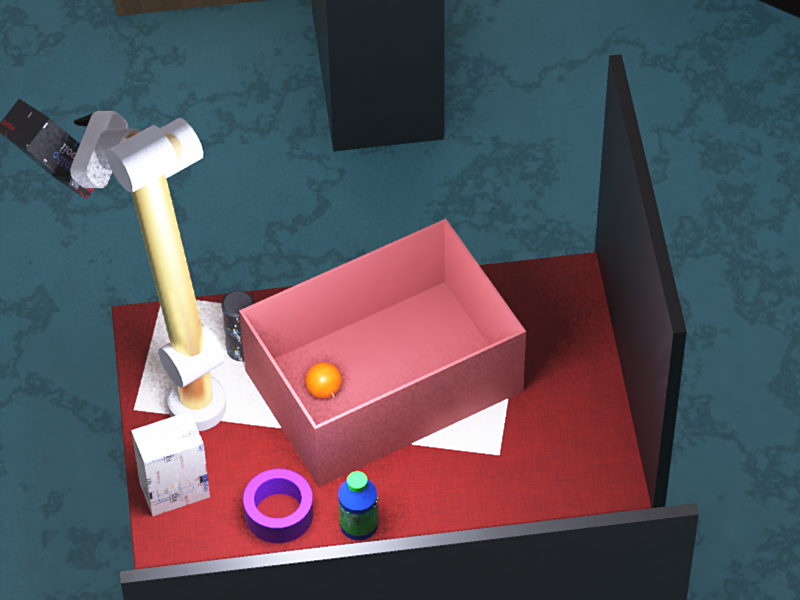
Is the camera more than 210 centimeters away from the surface at x=277, y=410? Yes or no? Yes
Quick one: depth of the box seen at x=41, y=141 (centimetres)? 446 centimeters
Tell me the distance from the viewpoint to the surface at x=309, y=393. (Unit: centimetres) 464 centimeters
Find the distance between the surface at x=125, y=137 and the camera. (Unit: centimetres) 441 centimeters
